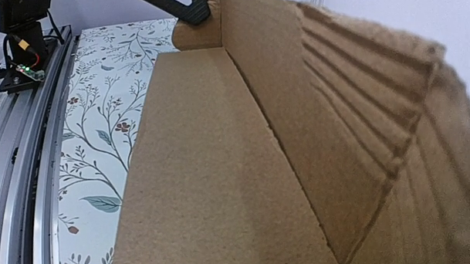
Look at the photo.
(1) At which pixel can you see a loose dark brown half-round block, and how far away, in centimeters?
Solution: I don't see a loose dark brown half-round block.
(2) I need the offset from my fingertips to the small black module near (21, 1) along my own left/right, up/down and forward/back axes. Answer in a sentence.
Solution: The small black module near (21, 1) is 28.8 cm left, 12.7 cm up and 25.6 cm forward.
